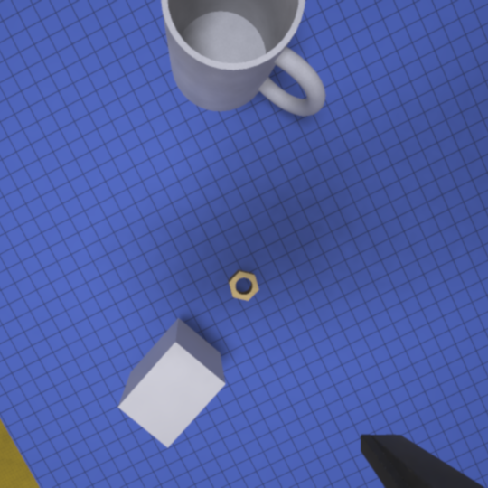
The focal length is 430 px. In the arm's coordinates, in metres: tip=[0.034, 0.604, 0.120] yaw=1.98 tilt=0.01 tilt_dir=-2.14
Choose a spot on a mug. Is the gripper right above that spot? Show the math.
Mug: pixel (238, 42)
Going straight down, the gripper lands at: (180, 280)
Error right in the picture ≈ 0.045 m
Error up in the picture ≈ 0.166 m
Picture right, in the arm's axes = (cos(yaw), sin(yaw)) = (cos(1.98), sin(1.98)) = (-0.398, 0.917)
Picture up, in the arm's axes = (-sin(yaw), cos(yaw)) = (-0.917, -0.398)
Move = error right × picture right + error up × picture up = 0.045 × (-0.398, 0.917) + 0.166 × (-0.917, -0.398) = (-0.170, -0.025) m
Target = tip + move = (0.034, 0.604) + (-0.170, -0.025) = (-0.136, 0.579) m
Distance to move = √((-0.170)² + (-0.025)²) = 0.172 m
Lined up (within 0.02 m)? 0.172 ≥ 0.02, so no
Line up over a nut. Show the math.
Nut: pixel (247, 293)
Going straight down, the gripper lands at: (180, 280)
Error right in the picture ≈ 0.048 m
Error up in the picture ≈ -0.009 m
Picture right, in the arm's axes = (cos(yaw), sin(yaw)) = (cos(1.98), sin(1.98)) = (-0.398, 0.917)
Picture up, in the arm's axes = (-sin(yaw), cos(yaw)) = (-0.917, -0.398)
Move = error right × picture right + error up × picture up = 0.048 × (-0.398, 0.917) + (-0.009) × (-0.917, -0.398) = (-0.011, 0.048) m
Target = tip + move = (0.034, 0.604) + (-0.011, 0.048) = (0.023, 0.652) m
Distance to move = √((-0.011)² + 0.048²) = 0.049 m
Lined up already (within 0.02 m)? 0.049 ≥ 0.02, so no
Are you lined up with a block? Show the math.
Block: pixel (173, 383)
Going straight down, the gripper lands at: (180, 280)
Error right in the picture ≈ -0.004 m
Error up in the picture ≈ -0.055 m
Picture right, in the arm's axes = (cos(yaw), sin(yaw)) = (cos(1.98), sin(1.98)) = (-0.398, 0.917)
Picture up, in the arm's axes = (-sin(yaw), cos(yaw)) = (-0.917, -0.398)
Move = error right × picture right + error up × picture up = -0.004 × (-0.398, 0.917) + (-0.055) × (-0.917, -0.398) = (0.052, 0.018) m
Target = tip + move = (0.034, 0.604) + (0.052, 0.018) = (0.086, 0.622) m
Distance to move = √(0.052² + 0.018²) = 0.055 m
Lined up (within 0.02 m)? 0.055 ≥ 0.02, so no
